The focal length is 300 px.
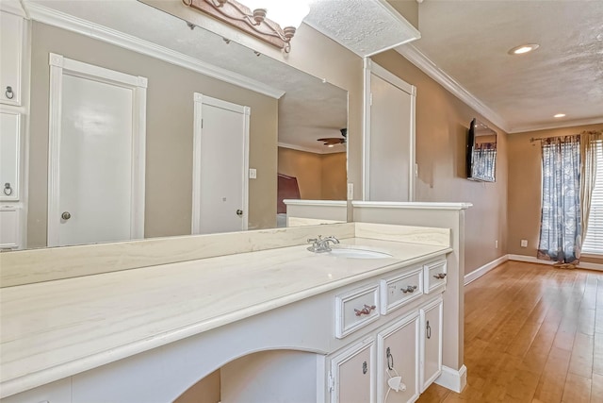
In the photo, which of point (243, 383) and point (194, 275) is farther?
point (243, 383)

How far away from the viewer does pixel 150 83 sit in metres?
1.10

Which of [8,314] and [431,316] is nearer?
[8,314]

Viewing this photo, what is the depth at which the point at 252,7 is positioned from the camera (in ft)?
4.58

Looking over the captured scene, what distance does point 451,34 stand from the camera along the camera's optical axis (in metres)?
2.30

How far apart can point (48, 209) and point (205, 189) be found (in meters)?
0.51

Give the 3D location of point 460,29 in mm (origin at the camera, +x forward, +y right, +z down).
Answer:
(2232, 1167, -1260)

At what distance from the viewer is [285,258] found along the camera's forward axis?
4.34 feet

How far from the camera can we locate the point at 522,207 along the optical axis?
5.29m

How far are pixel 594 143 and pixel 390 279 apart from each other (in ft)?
17.7

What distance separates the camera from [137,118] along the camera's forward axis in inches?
41.6

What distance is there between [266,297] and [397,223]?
4.30ft

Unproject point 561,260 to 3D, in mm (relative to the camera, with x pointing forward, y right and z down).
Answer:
(4816, 4115, 926)

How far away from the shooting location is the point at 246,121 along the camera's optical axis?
1422 millimetres

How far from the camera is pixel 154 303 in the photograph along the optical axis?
29.2 inches

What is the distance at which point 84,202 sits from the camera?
0.96 metres

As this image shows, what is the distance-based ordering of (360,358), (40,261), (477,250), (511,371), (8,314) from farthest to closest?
(477,250) > (511,371) > (360,358) > (40,261) > (8,314)

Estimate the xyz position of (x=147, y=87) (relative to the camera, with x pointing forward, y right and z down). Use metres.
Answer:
(1.09, -0.55, -0.41)

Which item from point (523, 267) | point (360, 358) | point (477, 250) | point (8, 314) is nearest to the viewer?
point (8, 314)

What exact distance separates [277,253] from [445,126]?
2773mm

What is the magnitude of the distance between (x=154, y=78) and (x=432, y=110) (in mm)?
2755

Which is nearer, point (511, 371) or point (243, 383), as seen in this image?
point (243, 383)

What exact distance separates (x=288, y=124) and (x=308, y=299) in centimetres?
102
